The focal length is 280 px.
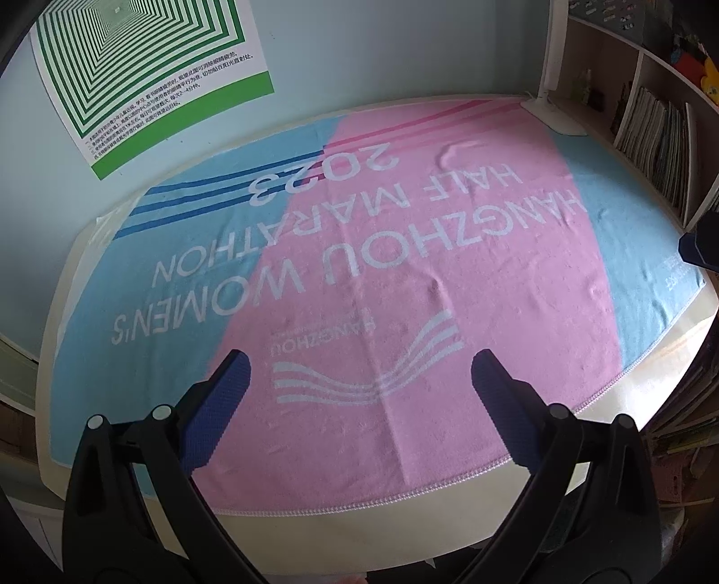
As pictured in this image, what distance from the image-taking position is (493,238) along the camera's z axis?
0.276 m

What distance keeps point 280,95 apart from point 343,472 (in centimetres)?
60.4

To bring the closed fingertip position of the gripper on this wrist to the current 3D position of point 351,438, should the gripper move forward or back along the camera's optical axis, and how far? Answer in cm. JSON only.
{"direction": "forward", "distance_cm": 6.2}

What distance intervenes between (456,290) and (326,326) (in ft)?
0.407

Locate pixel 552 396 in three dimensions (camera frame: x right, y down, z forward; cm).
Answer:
(16.6, 10.0, 18.3)

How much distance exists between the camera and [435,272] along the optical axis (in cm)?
26.3

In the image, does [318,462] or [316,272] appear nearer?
[318,462]

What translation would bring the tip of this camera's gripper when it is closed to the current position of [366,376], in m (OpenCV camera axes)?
(0.005, 0.044, 0.089)

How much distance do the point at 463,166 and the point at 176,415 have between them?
40.0 cm

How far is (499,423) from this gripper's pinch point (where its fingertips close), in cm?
7.3

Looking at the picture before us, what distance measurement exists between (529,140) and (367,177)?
1.021 ft

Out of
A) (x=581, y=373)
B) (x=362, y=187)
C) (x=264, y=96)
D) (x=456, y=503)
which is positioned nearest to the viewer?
(x=456, y=503)

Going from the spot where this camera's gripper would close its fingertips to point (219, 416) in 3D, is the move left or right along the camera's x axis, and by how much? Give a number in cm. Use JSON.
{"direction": "left", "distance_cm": 5.0}

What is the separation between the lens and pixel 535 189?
31.2 centimetres

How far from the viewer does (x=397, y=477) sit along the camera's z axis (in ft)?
0.562

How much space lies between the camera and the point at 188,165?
47.2cm

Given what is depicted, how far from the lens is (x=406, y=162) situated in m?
0.363

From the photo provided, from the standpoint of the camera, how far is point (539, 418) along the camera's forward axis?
61mm

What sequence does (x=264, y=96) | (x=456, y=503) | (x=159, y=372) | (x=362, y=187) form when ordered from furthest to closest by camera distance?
1. (x=264, y=96)
2. (x=362, y=187)
3. (x=159, y=372)
4. (x=456, y=503)

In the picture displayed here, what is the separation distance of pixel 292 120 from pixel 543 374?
0.597 m

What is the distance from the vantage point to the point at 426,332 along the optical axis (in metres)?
0.233

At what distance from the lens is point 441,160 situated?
0.359 metres

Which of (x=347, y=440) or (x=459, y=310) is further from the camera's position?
(x=459, y=310)

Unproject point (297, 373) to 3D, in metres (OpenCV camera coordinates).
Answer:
(-0.055, 0.080, 0.227)

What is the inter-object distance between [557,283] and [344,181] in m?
0.289

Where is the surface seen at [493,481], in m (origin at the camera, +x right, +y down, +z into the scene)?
(0.104, 0.158, 0.156)

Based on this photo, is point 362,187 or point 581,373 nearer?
point 581,373
